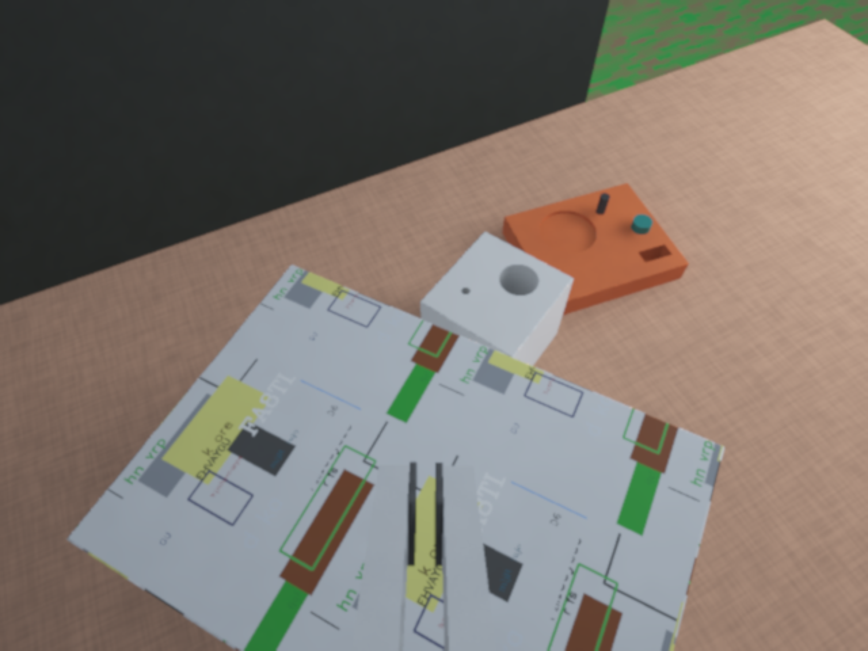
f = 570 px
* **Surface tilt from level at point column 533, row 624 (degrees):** 0
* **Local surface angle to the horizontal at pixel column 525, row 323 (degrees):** 1
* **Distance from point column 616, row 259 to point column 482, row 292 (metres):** 0.12
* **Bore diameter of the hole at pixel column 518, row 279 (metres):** 0.02
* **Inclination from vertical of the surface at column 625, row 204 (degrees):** 90
